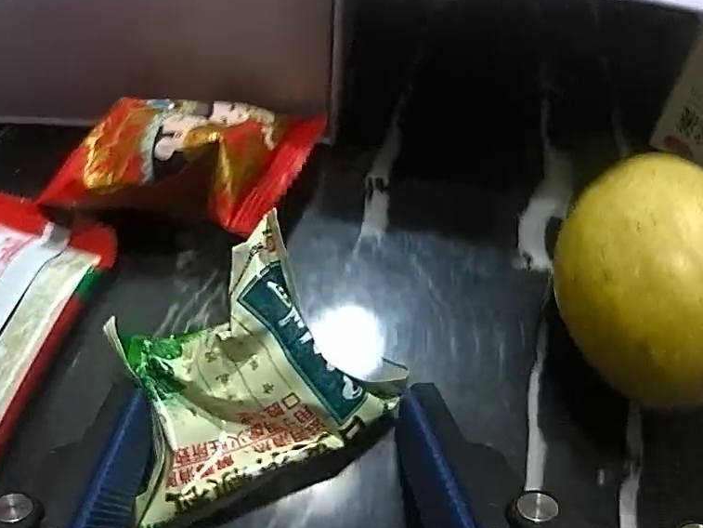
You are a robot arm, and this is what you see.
Query: For a two-finger grasp, how wide is the red snack packet seen at (x=217, y=160)?
Result: ~3.1 cm.
Query: Which of the red snack packet seen at (x=217, y=160) or the green snack packet seen at (x=242, y=395) is the shorter distance from the camera?
Result: The green snack packet.
Query: The red snack packet seen at (x=217, y=160), length end to end?
Result: ~5.9 cm.
Query: How far from the camera would you say the yellow fruit seen at (x=666, y=265) is?
Result: ~9.5 cm.
